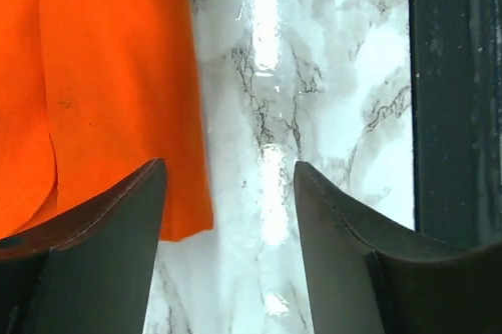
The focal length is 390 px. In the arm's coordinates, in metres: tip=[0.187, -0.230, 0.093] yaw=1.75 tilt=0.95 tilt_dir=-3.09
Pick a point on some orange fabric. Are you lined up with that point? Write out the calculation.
Orange fabric: at (59, 66)
Going straight down, the gripper lands at: (208, 162)
Error right in the picture ≈ -0.072 m
Error up in the picture ≈ 0.046 m
Picture right, in the arm's axes = (cos(yaw), sin(yaw)) = (cos(1.75), sin(1.75)) = (-0.178, 0.984)
Picture up, in the arm's axes = (-sin(yaw), cos(yaw)) = (-0.984, -0.178)
Move = error right × picture right + error up × picture up = -0.072 × (-0.178, 0.984) + 0.046 × (-0.984, -0.178) = (-0.032, -0.079) m
New position = tip + move = (0.187, -0.230) + (-0.032, -0.079) = (0.155, -0.309) m
Distance to move = √((-0.032)² + (-0.079)²) = 0.085 m
Lined up (within 0.02 m)? 0.085 ≥ 0.02, so no
